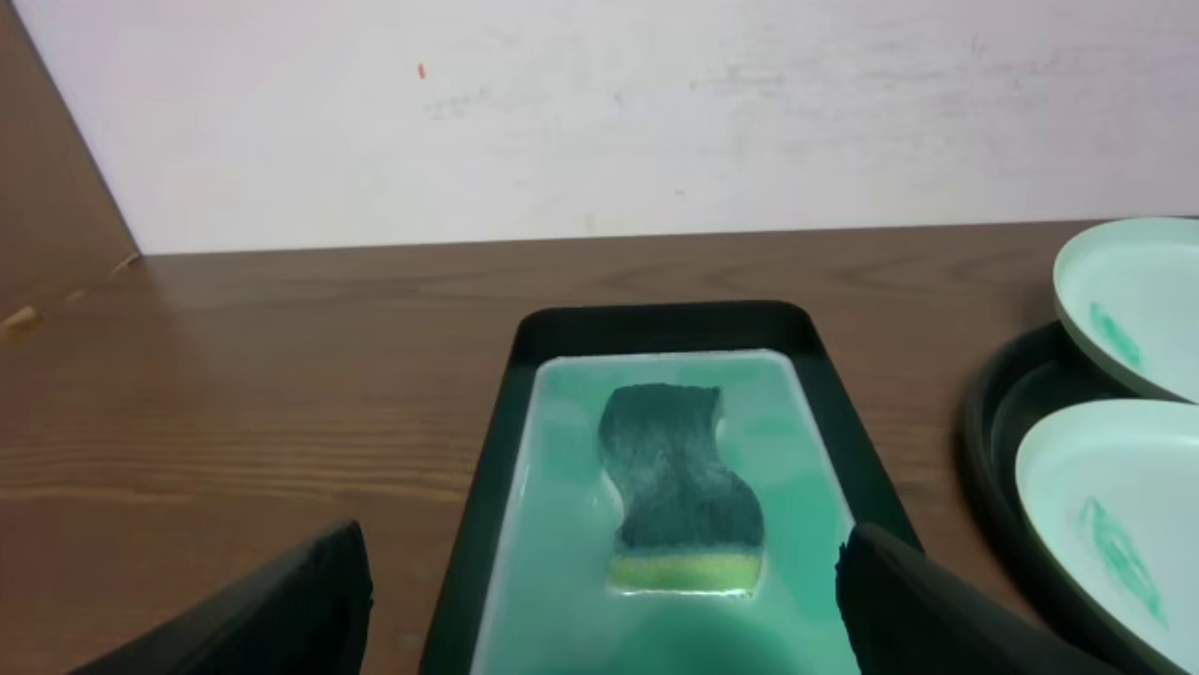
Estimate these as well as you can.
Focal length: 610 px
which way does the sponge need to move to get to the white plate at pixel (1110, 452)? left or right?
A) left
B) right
B
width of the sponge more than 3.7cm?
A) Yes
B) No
A
